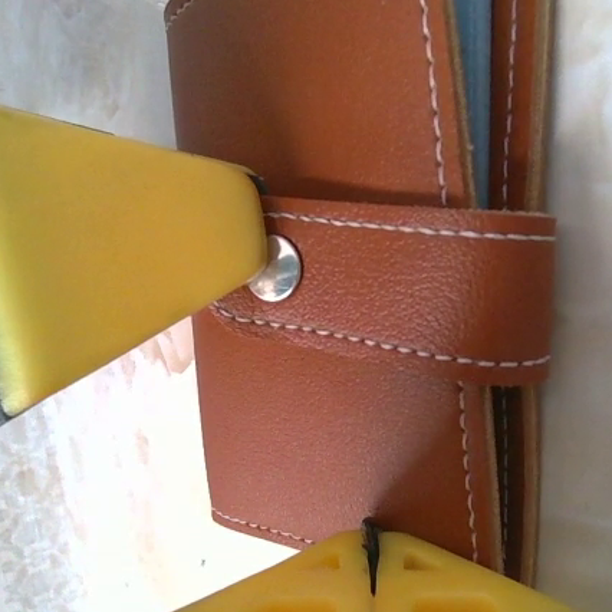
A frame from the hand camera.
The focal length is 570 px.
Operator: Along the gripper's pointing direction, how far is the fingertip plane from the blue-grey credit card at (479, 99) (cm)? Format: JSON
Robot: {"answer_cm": 1.3}
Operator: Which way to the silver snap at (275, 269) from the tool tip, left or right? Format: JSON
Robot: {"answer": "left"}
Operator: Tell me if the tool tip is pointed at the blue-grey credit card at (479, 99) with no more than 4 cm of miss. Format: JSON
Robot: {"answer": false}
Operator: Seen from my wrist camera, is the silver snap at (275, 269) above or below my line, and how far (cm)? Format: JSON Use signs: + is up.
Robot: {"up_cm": 4.7}
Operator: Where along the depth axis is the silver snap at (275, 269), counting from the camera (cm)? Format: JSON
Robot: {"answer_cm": 8.4}
